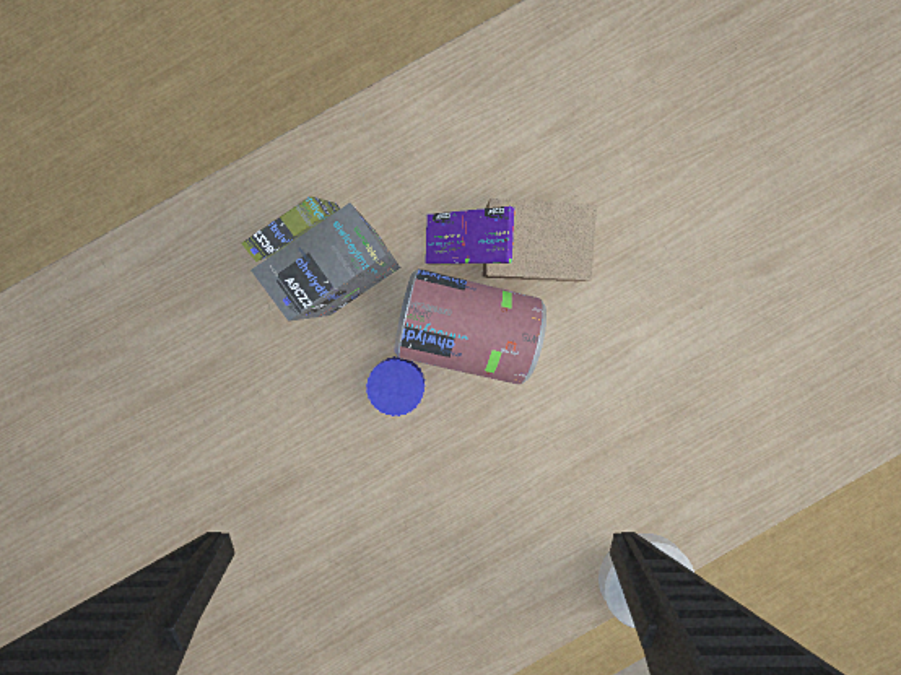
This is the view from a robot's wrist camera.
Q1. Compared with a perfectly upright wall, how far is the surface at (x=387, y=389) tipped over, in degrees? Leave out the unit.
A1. 90

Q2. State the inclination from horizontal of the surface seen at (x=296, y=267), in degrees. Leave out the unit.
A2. 0

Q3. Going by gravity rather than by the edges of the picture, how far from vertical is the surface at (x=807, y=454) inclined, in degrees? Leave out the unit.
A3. 90

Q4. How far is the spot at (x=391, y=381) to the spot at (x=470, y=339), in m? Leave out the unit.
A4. 0.092

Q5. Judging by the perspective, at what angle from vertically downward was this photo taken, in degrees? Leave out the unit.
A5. 5

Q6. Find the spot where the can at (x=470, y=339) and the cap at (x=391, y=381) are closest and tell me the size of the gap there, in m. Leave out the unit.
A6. 0.007

